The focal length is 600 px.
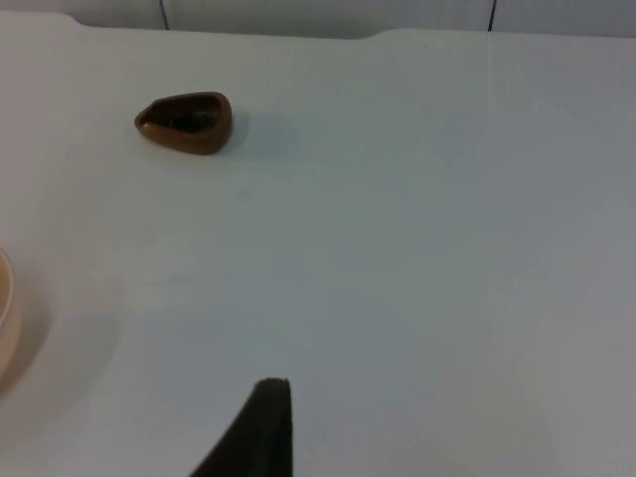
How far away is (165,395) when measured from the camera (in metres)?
0.425

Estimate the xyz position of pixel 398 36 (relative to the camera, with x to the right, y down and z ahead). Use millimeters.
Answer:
(96, -258, 716)

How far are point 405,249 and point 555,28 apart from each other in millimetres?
383

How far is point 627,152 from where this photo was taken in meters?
0.570

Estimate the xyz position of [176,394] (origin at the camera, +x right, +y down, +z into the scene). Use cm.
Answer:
(-9.8, 9.7, 42.5)

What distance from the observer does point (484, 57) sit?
68.2cm

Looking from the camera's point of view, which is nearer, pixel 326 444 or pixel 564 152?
pixel 326 444

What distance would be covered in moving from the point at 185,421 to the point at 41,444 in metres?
0.095

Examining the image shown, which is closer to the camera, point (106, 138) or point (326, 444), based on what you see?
point (326, 444)

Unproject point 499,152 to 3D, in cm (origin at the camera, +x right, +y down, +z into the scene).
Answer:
(17.3, -9.8, 57.7)

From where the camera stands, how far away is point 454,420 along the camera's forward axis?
405 mm

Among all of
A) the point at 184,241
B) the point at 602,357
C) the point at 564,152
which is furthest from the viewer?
the point at 564,152

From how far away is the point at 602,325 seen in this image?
0.449 m

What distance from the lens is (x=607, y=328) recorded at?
44.7 centimetres

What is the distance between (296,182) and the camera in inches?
22.09

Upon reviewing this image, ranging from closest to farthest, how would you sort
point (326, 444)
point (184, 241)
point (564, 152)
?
point (326, 444) → point (184, 241) → point (564, 152)

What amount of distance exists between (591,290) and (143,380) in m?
0.342

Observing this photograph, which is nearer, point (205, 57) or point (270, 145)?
point (270, 145)

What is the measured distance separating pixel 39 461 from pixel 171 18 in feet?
1.822

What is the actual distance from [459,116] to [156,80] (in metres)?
0.331

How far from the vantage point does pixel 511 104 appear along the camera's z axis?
2.048 ft

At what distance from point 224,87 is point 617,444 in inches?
19.73

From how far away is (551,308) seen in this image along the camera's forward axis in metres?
0.460
